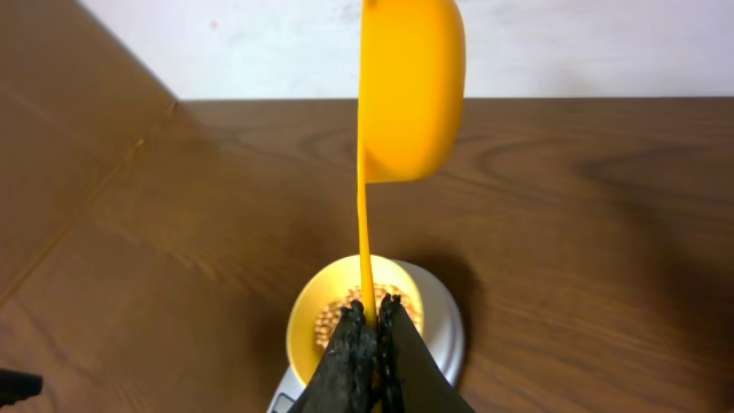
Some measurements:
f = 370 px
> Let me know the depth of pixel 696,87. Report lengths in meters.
Approximately 0.367 m.
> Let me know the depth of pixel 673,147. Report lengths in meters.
Approximately 0.355 m.
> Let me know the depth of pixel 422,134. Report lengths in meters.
Approximately 0.111 m.
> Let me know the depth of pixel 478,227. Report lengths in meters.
Approximately 0.393 m.
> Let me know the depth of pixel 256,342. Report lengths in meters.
Approximately 0.429 m.
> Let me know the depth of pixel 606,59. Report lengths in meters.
Approximately 0.381 m.
